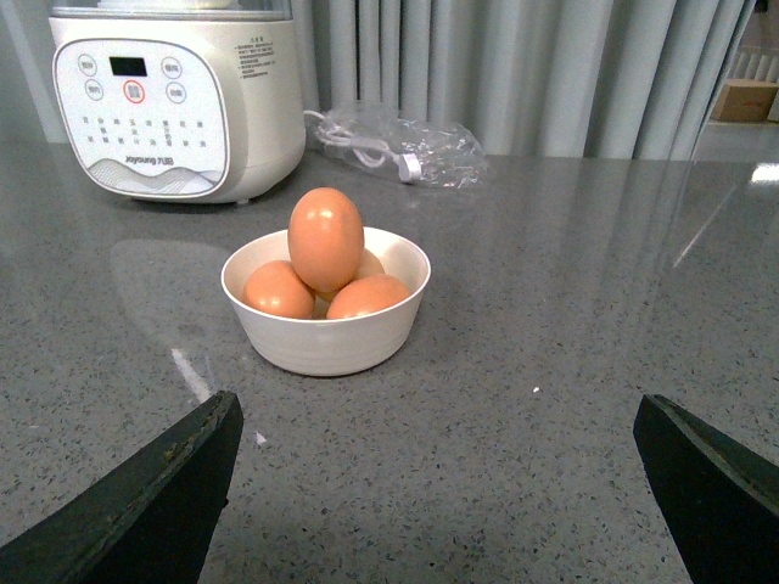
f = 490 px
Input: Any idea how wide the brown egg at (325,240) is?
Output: 42 mm
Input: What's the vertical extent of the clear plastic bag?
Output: 63 mm
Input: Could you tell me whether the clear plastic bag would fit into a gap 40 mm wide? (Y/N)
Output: N
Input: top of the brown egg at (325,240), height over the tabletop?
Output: 87 mm
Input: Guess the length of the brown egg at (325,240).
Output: 59 mm
